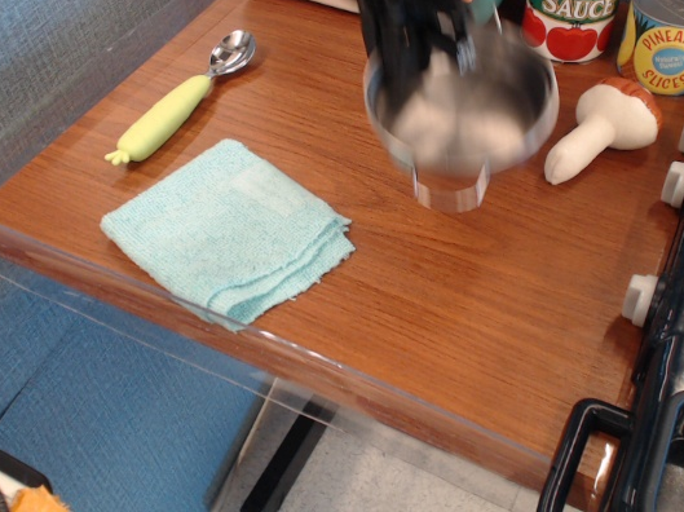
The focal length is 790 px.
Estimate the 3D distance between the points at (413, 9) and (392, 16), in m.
0.030
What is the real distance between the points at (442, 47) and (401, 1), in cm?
3.0
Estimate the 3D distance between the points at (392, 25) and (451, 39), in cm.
4.6
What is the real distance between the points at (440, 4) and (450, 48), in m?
0.022
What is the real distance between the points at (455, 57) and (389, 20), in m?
0.052
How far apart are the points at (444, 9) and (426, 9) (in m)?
0.009
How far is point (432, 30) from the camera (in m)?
0.402
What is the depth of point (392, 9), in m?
0.419
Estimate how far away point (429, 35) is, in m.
0.399
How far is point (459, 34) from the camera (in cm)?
37.9
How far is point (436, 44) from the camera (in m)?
0.393
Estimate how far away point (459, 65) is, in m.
0.388
